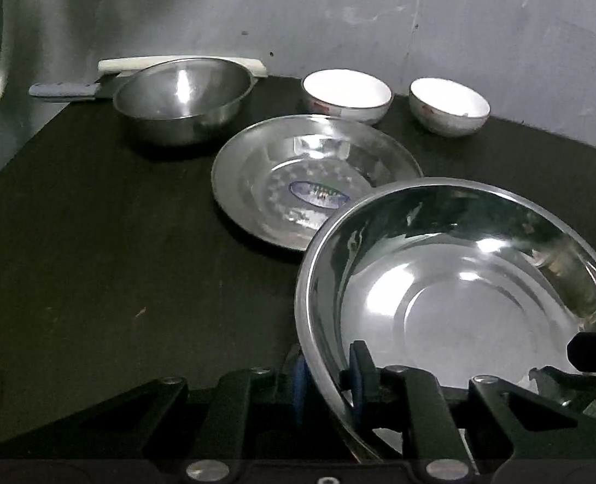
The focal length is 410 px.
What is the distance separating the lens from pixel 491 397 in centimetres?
7.9

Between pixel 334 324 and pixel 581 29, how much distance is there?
1.467 ft

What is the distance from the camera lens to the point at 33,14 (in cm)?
42.4

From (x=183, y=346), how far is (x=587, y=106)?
51.9cm

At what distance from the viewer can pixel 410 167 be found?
0.306 m

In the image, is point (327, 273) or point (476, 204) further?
point (476, 204)

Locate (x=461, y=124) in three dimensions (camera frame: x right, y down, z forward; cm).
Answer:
(15.6, -11.4, 36.0)

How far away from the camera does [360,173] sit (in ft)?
1.062

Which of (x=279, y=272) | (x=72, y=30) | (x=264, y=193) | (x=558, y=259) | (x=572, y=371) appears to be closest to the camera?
(x=572, y=371)

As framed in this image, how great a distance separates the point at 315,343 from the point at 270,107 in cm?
31.3

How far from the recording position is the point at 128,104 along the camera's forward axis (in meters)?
0.327

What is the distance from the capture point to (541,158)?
377mm

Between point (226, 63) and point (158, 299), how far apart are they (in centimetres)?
24.1

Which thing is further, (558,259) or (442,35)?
(442,35)

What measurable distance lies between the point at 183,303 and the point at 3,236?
17.4cm

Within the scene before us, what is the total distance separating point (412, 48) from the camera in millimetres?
412

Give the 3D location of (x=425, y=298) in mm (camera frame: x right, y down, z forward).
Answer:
(62, 28, 192)

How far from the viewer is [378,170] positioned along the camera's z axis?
0.319 m

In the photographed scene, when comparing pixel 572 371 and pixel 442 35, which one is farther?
pixel 442 35

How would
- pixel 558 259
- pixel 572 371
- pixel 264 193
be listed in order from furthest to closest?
pixel 264 193, pixel 558 259, pixel 572 371

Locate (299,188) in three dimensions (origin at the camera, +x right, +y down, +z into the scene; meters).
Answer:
(0.001, -0.041, 0.309)

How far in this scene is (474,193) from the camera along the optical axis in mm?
201

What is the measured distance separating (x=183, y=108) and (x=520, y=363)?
0.344m
